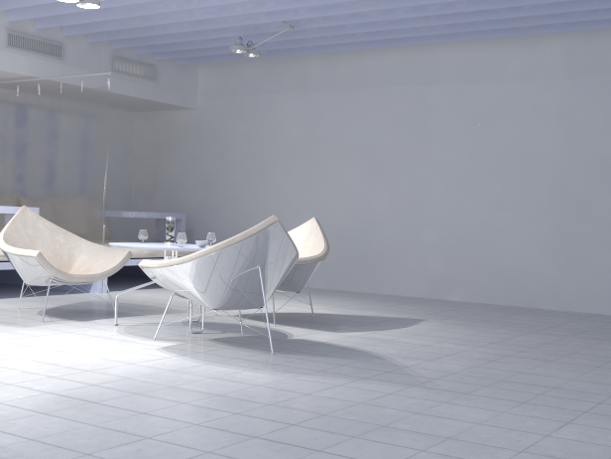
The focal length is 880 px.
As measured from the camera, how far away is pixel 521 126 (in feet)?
27.9

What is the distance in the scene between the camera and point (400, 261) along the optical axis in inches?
359

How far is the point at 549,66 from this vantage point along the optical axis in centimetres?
837

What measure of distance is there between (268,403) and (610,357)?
2682 millimetres

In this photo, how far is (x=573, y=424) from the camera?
342 cm

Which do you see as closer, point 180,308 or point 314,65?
point 180,308

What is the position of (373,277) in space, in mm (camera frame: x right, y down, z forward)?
(705, 505, 9265)

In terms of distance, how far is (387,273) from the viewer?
918 cm

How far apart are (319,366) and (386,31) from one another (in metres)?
4.67

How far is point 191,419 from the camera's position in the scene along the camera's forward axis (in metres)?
3.15

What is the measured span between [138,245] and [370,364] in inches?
66.5

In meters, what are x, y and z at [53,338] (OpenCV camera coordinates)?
(-1.45, 0.62, 4.95)

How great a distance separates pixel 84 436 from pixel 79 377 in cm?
105

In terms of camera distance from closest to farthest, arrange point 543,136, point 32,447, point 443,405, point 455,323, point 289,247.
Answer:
point 32,447, point 443,405, point 289,247, point 455,323, point 543,136

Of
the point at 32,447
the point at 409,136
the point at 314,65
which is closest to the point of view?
the point at 32,447

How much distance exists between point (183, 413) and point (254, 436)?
39 centimetres

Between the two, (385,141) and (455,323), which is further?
(385,141)

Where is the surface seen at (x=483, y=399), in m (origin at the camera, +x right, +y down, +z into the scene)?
(0.76, 0.73, 3.82)

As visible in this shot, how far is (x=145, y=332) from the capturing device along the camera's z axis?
17.7 ft

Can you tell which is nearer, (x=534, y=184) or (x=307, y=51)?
(x=534, y=184)

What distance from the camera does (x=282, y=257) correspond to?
498cm

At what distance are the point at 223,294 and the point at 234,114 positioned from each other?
5.60 m

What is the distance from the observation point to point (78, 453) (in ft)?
8.60
